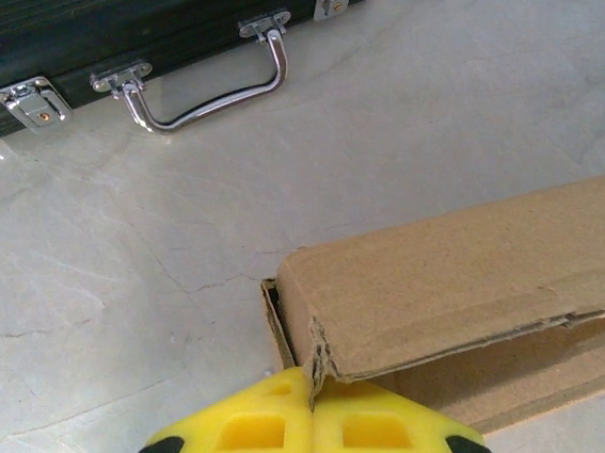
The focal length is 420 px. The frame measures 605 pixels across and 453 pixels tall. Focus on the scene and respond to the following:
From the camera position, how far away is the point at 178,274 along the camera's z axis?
25.6 cm

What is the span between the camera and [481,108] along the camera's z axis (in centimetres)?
30.5

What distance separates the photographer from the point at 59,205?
259 mm

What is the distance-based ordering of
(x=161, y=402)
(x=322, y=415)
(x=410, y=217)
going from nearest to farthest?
1. (x=322, y=415)
2. (x=161, y=402)
3. (x=410, y=217)

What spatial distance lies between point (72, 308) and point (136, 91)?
134 millimetres

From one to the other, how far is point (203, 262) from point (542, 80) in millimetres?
285

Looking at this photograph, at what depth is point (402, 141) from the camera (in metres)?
0.293

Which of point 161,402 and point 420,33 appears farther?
point 420,33

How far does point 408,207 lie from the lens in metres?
0.281

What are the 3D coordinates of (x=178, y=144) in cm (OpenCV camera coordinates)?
(-8.1, -5.4, 27.6)

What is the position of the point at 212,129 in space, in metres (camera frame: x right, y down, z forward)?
(-0.059, -0.064, 0.280)

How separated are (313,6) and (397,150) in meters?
0.110

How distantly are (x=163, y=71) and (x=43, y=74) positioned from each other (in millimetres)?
69

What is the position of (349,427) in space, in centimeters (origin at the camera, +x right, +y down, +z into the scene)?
(0.8, 3.4, 6.9)

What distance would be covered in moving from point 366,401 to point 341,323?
0.017m

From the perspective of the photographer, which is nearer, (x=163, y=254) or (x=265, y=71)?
(x=163, y=254)

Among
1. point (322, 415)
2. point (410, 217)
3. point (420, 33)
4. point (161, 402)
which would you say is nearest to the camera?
point (322, 415)

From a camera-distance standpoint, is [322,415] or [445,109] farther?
[445,109]

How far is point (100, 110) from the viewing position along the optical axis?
0.276 meters

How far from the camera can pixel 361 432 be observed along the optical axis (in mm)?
70

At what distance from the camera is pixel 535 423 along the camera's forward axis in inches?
10.07

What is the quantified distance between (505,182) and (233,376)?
22.5 cm

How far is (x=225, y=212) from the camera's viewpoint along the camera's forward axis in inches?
10.57
